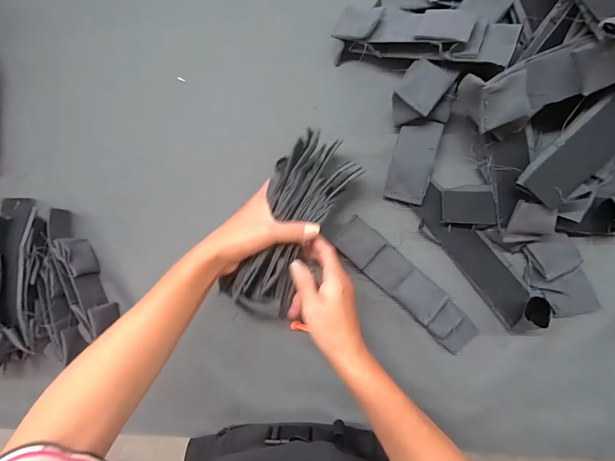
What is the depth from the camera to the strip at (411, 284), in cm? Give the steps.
Edges: (337, 222), (469, 342)
Actual size across the line of sight ~ 21.4 cm
Size in the image = sqrt((469 - 337)**2 + (342 - 222)**2) = 178 px
Focal length ~ 340 px
Depth = focal length * actual size / size in the image = 340 * 21.4 / 178 = 40.9 cm
